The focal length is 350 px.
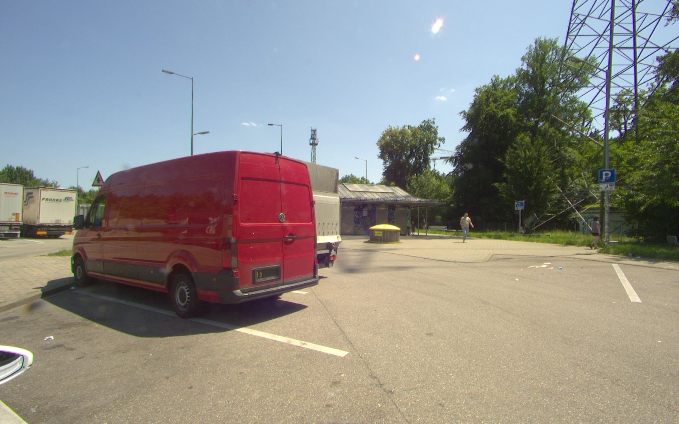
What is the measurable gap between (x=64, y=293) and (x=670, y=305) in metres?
11.7

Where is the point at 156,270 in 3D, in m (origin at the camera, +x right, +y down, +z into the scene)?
(-3.11, 0.84, 5.89)

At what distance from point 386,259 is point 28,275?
434 inches

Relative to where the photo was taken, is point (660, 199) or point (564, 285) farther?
point (660, 199)

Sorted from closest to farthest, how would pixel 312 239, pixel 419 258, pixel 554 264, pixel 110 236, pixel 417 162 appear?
1. pixel 312 239
2. pixel 110 236
3. pixel 554 264
4. pixel 419 258
5. pixel 417 162

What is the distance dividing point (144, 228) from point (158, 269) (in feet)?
2.92

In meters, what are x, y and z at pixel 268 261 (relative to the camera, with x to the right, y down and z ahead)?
(-1.09, 0.63, 5.28)

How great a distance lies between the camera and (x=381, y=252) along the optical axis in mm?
16672

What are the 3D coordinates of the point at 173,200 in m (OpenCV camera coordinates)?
(-2.75, -0.28, 5.74)

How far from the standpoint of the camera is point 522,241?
79.9 feet

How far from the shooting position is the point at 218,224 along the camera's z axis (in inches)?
196

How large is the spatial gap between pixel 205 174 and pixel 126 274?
2969 millimetres

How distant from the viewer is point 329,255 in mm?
9076

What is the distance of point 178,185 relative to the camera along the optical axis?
5735 mm

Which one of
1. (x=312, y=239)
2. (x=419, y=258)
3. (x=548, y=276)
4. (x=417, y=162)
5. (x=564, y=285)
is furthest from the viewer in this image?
(x=417, y=162)

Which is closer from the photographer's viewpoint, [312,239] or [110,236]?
[312,239]

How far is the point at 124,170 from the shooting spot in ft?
23.2

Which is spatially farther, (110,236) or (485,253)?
(485,253)

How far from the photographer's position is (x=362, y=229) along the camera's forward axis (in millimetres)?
29538

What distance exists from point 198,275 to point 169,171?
1952 mm

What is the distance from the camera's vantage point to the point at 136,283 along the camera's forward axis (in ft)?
20.8

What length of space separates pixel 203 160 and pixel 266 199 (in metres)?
1.16

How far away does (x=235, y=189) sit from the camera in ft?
16.2
